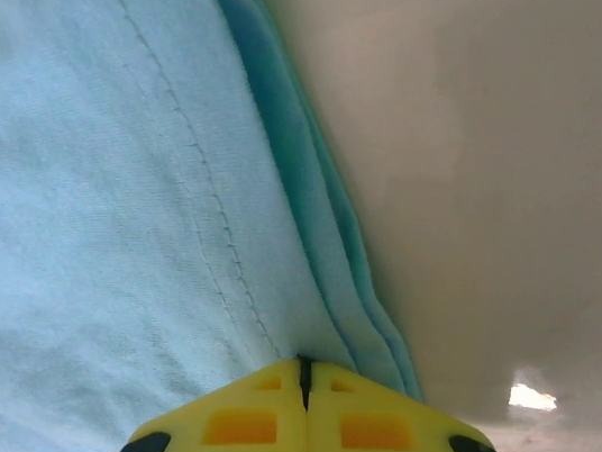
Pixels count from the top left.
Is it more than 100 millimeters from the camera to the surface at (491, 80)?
no

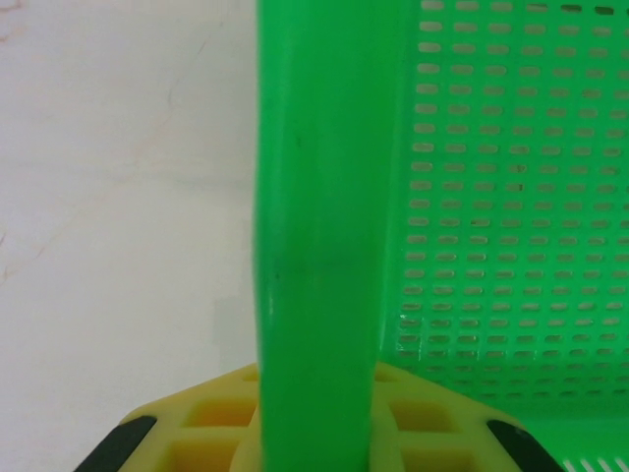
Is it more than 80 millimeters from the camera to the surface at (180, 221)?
yes

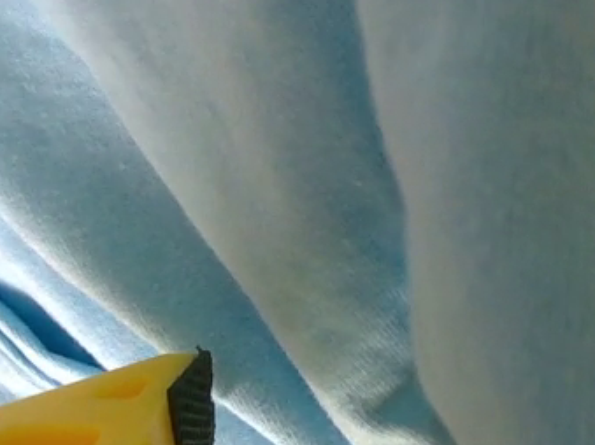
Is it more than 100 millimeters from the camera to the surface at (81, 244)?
yes

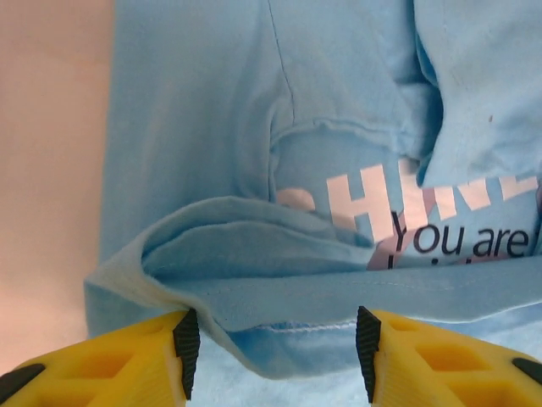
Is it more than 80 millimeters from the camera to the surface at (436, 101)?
yes

